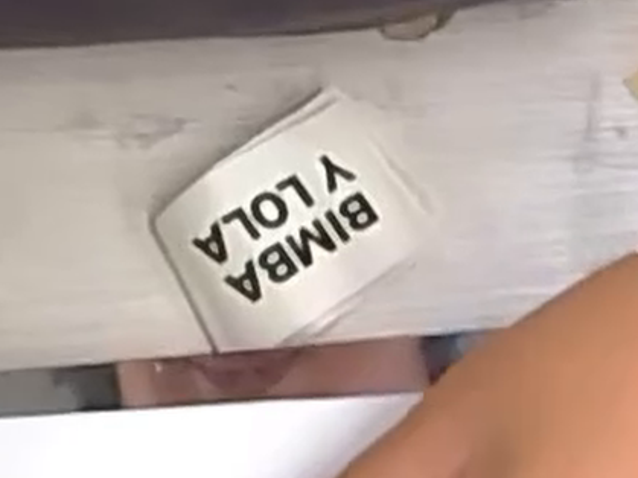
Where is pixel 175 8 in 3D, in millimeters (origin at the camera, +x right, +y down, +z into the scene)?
(-26, -42, 220)

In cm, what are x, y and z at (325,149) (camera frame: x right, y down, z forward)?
(0.1, -2.1, 27.9)

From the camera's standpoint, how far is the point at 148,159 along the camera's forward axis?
290mm

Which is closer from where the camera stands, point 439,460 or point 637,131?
point 439,460

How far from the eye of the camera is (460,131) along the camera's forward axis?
0.956ft

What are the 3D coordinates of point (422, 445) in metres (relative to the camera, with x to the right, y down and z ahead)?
(0.019, 0.038, 0.219)

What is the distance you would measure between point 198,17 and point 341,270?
73 mm

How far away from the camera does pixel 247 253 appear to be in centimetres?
27.1

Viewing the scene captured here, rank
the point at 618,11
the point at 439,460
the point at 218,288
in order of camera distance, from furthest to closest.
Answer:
the point at 618,11, the point at 218,288, the point at 439,460

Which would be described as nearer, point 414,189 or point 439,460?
point 439,460

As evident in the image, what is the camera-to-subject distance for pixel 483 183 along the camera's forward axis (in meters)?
0.29

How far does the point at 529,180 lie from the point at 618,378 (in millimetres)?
90

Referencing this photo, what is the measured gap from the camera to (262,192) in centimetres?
27.5

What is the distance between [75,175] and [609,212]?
0.419 feet

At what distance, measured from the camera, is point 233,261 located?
0.889 feet

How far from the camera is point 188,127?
29.2 centimetres

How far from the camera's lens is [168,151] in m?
0.29

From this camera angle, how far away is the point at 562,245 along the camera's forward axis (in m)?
0.28

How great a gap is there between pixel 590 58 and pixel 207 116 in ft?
0.32

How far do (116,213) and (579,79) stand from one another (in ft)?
0.39

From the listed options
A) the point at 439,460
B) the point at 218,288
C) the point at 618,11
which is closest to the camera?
the point at 439,460

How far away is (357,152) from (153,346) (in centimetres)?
6.4
